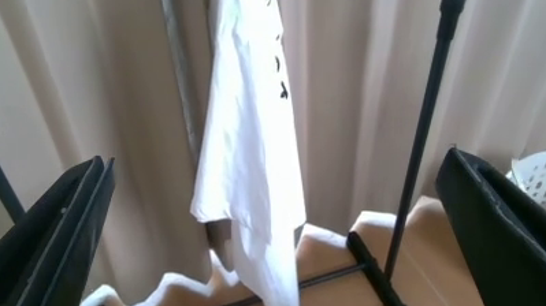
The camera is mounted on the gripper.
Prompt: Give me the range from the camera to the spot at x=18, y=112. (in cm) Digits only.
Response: 79.8

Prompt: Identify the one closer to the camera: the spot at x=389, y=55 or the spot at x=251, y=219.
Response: spot at x=251, y=219

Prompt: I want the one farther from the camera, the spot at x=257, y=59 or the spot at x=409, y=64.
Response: spot at x=409, y=64

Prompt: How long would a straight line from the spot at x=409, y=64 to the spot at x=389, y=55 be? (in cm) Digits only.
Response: 5.5

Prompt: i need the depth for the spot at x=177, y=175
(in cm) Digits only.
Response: 102.2

